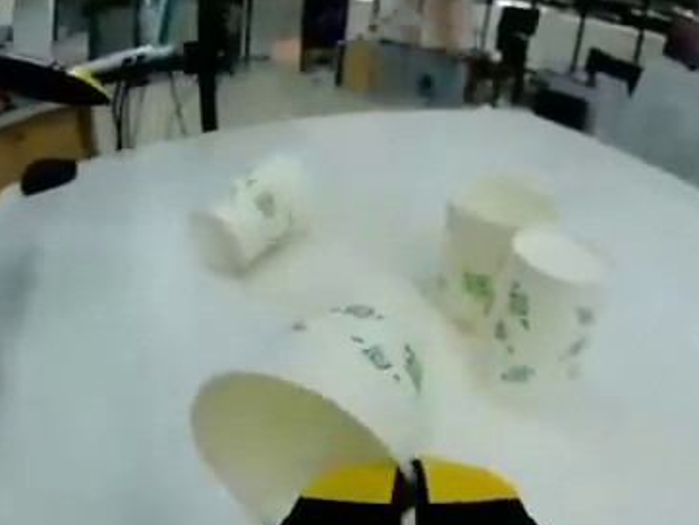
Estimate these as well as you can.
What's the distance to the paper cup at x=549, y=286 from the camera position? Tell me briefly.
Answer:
The distance from the camera to the paper cup at x=549, y=286 is 17.7 cm.
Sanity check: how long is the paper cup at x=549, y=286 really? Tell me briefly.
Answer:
The maximum extent of the paper cup at x=549, y=286 is roughly 8.2 cm.
